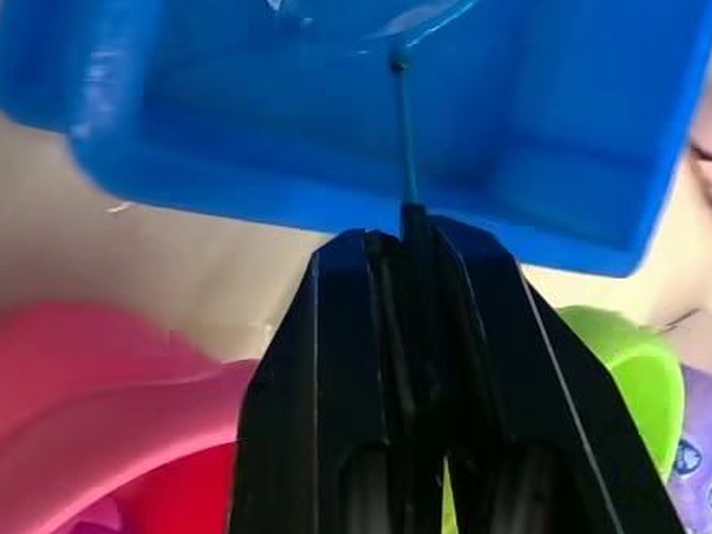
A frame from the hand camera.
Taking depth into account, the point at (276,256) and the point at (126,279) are 2 in apart.
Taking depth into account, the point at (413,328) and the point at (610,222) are 7 in apart.
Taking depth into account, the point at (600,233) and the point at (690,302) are 9 in apart.
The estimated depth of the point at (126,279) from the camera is 7 in.
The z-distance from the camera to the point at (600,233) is 9 in.
